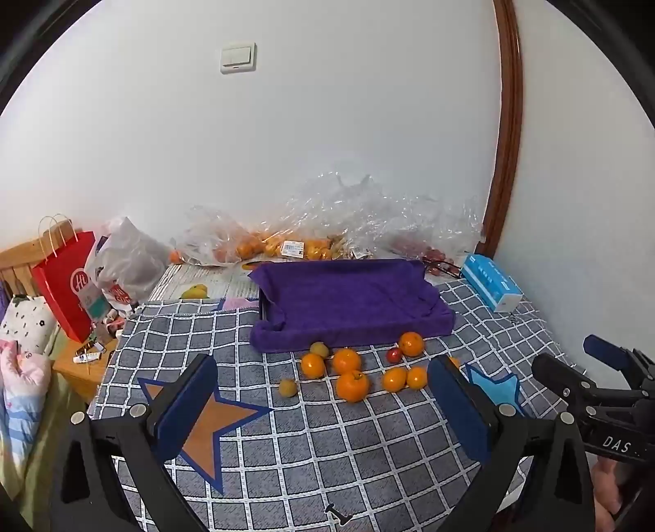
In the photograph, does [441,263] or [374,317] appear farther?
[441,263]

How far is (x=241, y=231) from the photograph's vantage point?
54.9 cm

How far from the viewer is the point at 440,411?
278mm

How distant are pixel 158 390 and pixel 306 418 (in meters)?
0.208

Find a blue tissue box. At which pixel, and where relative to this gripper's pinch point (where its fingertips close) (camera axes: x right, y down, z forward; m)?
(491, 282), offset (0.370, -0.039, 0.335)

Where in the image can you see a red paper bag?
[68, 282]

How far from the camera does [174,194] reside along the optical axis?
0.563 m

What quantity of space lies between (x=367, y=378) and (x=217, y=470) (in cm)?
21.7

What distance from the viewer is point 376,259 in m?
0.554

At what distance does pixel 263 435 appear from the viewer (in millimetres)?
248

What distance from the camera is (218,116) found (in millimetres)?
477

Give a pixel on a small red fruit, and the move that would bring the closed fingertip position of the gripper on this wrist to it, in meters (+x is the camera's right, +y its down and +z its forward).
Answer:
(394,355), offset (0.105, 0.070, 0.223)

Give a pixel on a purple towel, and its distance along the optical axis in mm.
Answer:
(348, 303), 470 mm

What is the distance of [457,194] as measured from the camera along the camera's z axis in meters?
0.665

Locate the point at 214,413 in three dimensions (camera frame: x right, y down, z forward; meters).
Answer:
(-0.136, 0.161, 0.264)

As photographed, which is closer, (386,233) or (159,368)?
(159,368)

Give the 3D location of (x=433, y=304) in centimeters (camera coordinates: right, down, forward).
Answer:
(21.0, 3.8, 44.9)

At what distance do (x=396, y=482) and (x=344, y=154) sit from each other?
66.2 cm

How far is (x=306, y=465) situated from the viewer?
0.733 feet

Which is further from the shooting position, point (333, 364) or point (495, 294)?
point (495, 294)

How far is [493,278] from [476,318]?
0.105 meters
